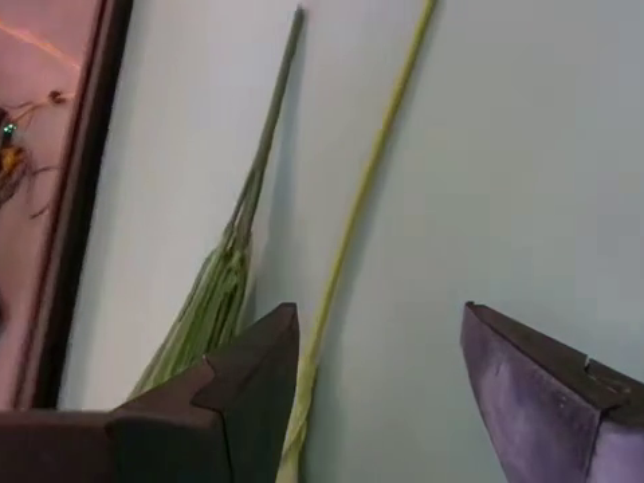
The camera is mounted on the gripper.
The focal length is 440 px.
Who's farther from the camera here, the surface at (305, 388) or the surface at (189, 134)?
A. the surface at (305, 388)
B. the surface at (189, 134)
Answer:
B
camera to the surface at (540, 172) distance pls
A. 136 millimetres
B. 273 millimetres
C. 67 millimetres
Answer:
A
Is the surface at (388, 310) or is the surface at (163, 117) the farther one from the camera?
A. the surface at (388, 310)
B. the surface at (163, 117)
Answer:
B
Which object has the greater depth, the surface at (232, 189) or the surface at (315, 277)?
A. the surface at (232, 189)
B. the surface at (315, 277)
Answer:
A
